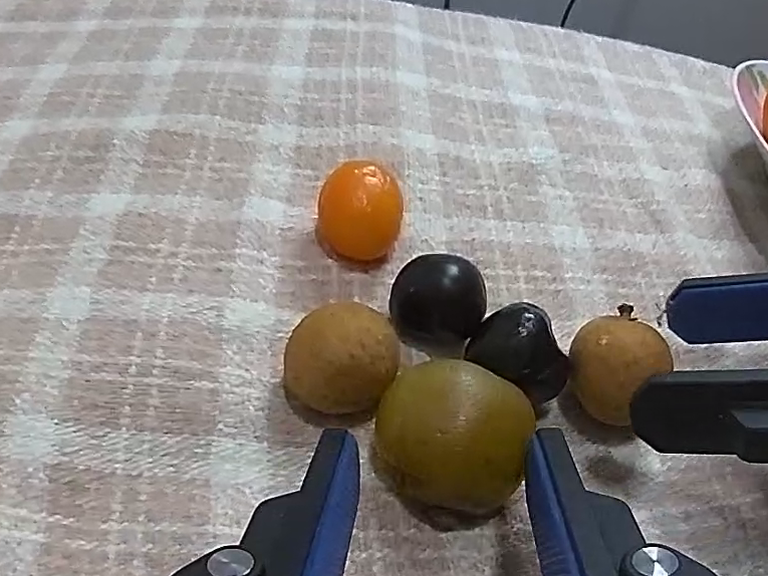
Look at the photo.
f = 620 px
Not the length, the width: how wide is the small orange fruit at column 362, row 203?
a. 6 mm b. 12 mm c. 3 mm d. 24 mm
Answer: d
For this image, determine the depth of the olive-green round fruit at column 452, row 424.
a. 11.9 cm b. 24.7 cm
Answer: a
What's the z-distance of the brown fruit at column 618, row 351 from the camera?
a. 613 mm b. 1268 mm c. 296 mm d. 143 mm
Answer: d
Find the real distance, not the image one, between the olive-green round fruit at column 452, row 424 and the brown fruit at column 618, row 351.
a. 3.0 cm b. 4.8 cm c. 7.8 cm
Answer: b
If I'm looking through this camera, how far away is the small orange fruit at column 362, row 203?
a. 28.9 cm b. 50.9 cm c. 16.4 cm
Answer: c
